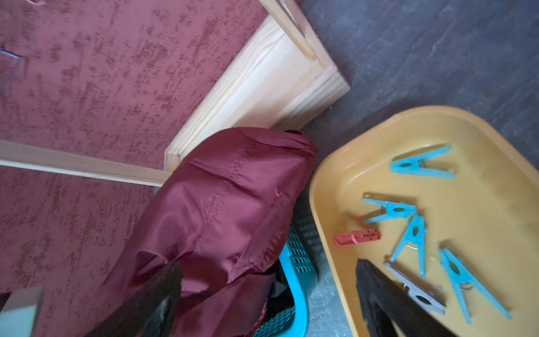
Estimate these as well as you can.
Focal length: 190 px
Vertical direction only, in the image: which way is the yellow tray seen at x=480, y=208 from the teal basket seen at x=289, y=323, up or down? up
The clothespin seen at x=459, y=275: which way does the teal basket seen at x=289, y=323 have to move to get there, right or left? right
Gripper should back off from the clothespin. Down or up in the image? up
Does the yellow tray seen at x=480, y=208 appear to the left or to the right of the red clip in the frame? right
